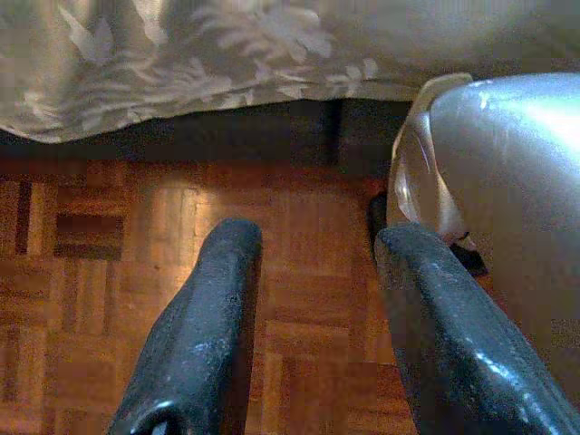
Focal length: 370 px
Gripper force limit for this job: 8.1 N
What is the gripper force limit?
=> The gripper force limit is 8.1 N.
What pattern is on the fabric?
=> Pale leaves or flowers
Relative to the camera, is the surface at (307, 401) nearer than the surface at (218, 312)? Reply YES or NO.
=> NO
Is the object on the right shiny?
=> Yes, its silver-grey surface reflects light.
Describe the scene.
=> Two dark gripper fingers point out over a brown parquet floor. Fabric with a pale print hangs over a dark edge at the top. A shiny silver-grey object with a pale, curved rim fills much of the right side.
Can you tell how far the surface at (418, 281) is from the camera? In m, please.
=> 0.072
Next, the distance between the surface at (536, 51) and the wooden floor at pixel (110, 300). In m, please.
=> 0.679
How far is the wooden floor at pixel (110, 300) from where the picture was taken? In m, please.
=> 0.649
